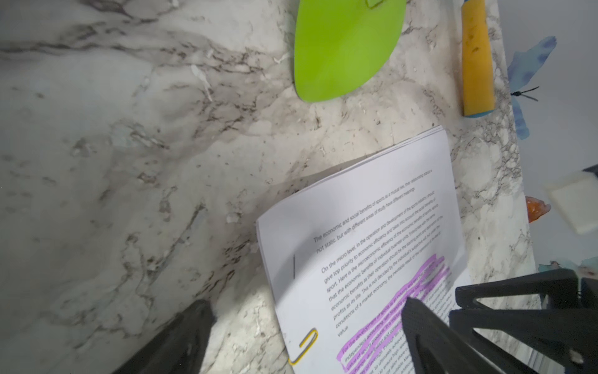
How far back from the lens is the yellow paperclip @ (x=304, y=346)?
4.9 in
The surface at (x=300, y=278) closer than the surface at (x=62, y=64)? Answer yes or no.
no
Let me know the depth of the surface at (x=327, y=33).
4.6 in
